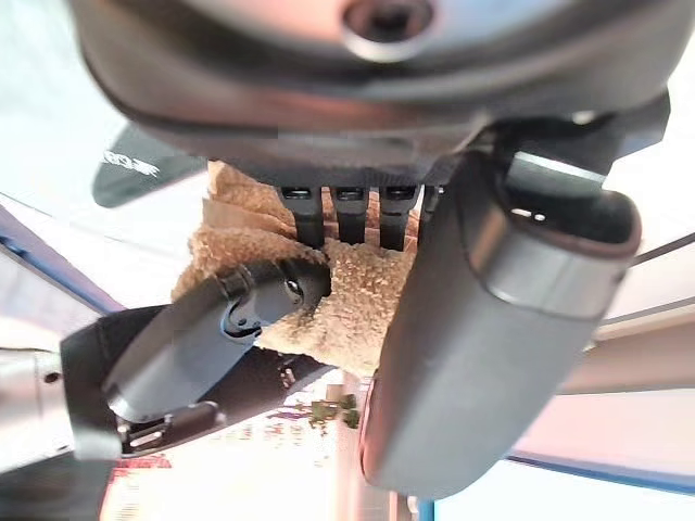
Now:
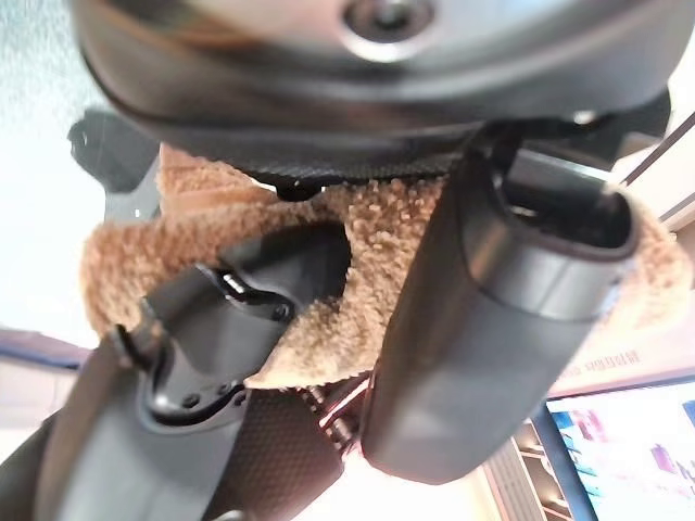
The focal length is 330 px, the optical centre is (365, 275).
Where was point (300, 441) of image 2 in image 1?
[244, 379]
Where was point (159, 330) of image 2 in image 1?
[212, 277]
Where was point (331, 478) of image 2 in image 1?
[255, 412]
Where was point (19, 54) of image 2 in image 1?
out of view
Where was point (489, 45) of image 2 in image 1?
on the gripper
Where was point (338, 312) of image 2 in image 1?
[315, 306]
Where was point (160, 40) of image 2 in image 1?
on the gripper
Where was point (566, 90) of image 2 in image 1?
on the gripper
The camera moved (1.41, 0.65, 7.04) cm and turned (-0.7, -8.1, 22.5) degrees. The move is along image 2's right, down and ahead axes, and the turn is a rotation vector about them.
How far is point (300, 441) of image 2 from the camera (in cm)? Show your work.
In image 1: (244, 379)
Lens distortion: small
With the camera's turn undone = (244, 379) rotated by (0.7, 8.1, -22.5) degrees = (340, 400)
Shift in y = 400 − 441 = -41 px
Pixels from centre = 400 − 275 = 125 px
Depth = (focal length × move down − pixels from centre × move ahead) / shift = (330 × 0.65 − 125 × 7.04) / (-41) = (214.5 − 880) / (-41) = -665.5 / (-41) = 16.2 cm
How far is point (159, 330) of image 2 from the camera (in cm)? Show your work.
In image 1: (212, 277)
Lens distortion: small
With the camera's turn undone = (212, 277) rotated by (0.7, 8.1, -22.5) degrees = (275, 320)
Shift in x = 275 − 159 = 116 px
Pixels from centre = 275 − 365 = -90 px
Depth = (focal length × move right − pixels from centre × move ahead) / shift = (330 × 1.41 − (-90) × 7.04) / 116 = (465.3 − (-633.6)) / 116 = 1098.9 / 116 = 9.5 cm
